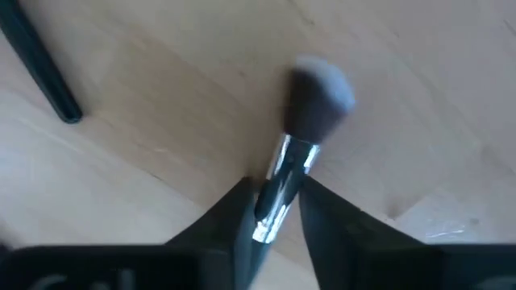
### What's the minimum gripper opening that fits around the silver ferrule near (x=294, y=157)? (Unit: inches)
0.5 in

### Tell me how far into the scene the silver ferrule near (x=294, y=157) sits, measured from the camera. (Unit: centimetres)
10.1 cm

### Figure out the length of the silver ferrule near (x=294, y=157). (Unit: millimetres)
44 mm

